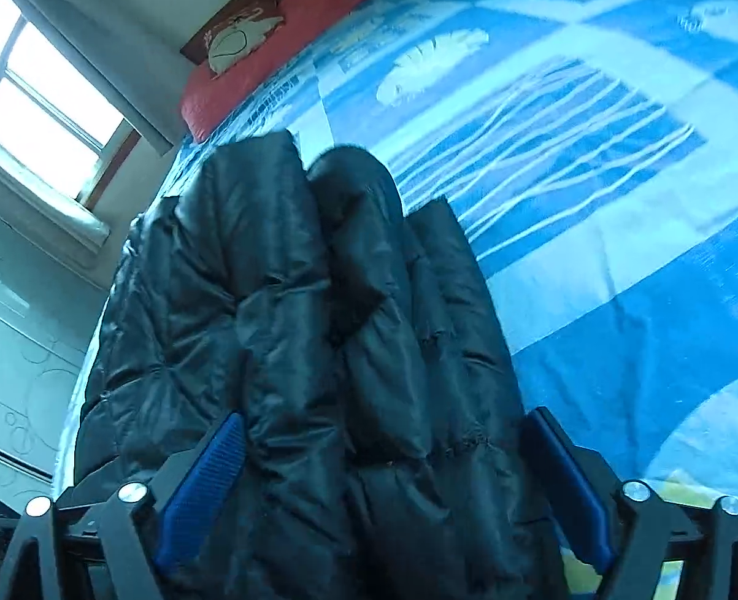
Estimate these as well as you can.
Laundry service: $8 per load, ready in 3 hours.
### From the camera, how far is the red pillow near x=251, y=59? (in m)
1.103

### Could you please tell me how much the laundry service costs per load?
$8 per load

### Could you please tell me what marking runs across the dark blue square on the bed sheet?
Wavy white lines

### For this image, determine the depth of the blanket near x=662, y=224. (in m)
0.114

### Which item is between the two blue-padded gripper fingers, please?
A black quilted jacket

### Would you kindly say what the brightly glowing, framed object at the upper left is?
It is a window with daylight coming through.

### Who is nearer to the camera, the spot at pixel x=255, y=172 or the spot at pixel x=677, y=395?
spot at pixel x=677, y=395

